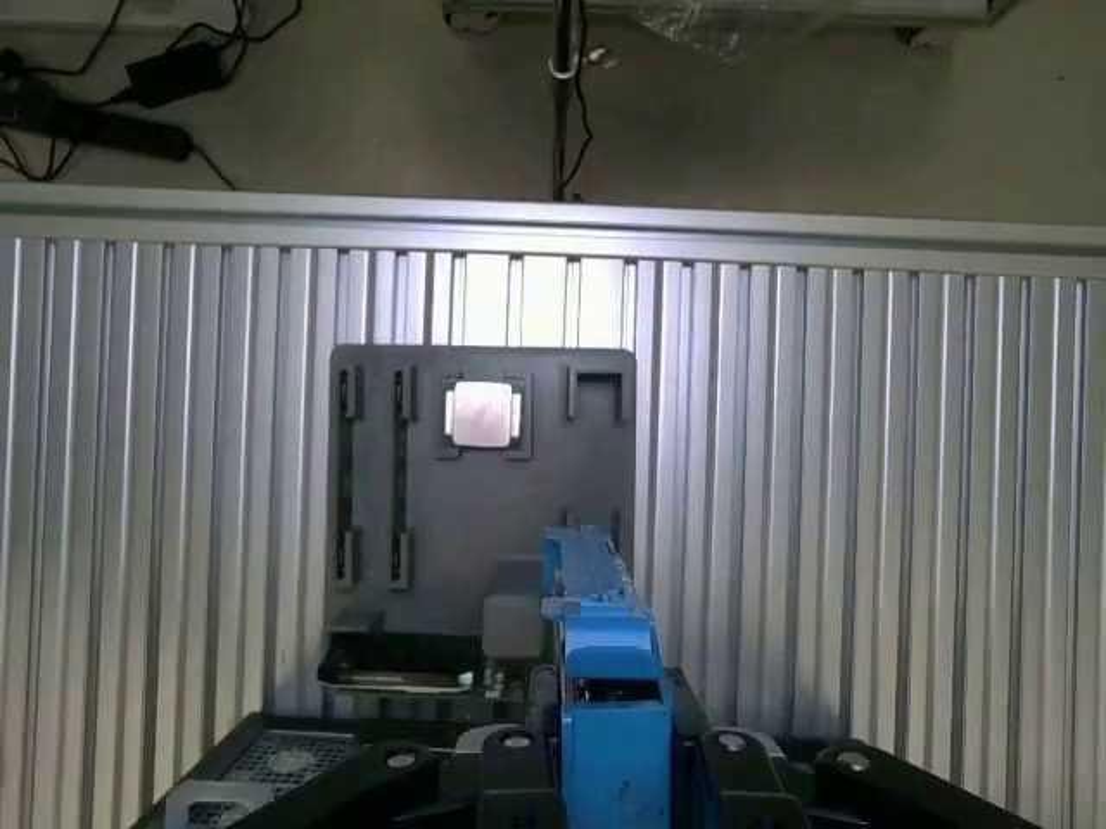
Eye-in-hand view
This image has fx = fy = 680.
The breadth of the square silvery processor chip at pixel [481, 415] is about 46 mm.
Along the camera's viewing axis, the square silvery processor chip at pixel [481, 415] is 445 mm out.
